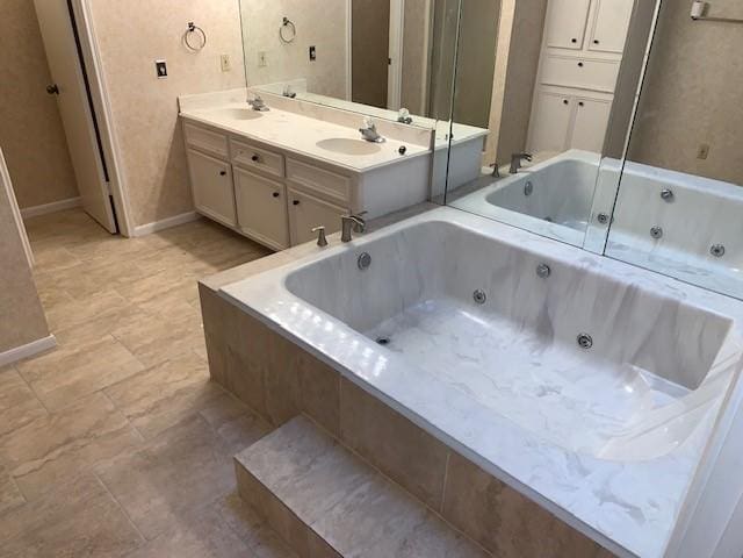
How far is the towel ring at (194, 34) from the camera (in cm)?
353.1
